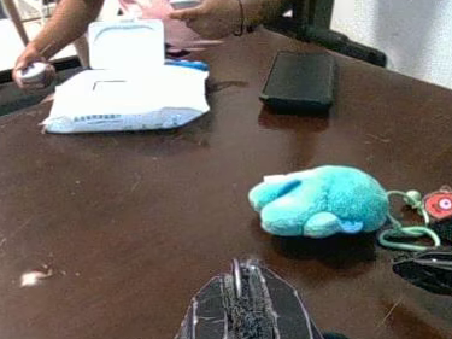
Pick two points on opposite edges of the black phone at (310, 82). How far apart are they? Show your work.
True size: about 7.3 cm
Opposite edges: (267, 81), (334, 84)
Size in pixels = sqrt((334 - 267)^2 + (84 - 81)^2) = 67 px
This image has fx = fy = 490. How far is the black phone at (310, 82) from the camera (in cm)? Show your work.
Depth = focal length * true size / size in pixels = 490 * 7.3 / 67 = 53.4 cm
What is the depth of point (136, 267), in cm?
34.3
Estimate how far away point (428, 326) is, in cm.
29.3
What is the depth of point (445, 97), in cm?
53.2
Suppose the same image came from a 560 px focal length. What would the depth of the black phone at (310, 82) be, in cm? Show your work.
Depth = focal length * true size / size in pixels = 560 * 7.3 / 67 = 61.0 cm
